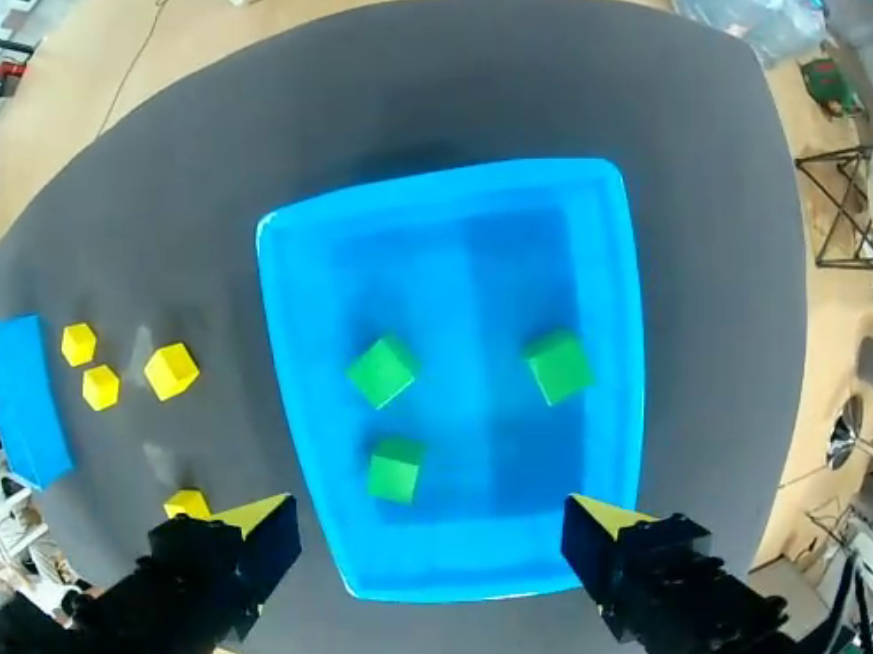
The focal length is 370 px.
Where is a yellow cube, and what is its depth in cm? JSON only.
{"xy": [171, 369], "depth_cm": 22.4}
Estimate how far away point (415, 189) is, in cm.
13.9
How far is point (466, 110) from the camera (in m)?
0.19
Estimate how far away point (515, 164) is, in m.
0.13
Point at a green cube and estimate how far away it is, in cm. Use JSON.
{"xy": [559, 365], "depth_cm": 18.8}
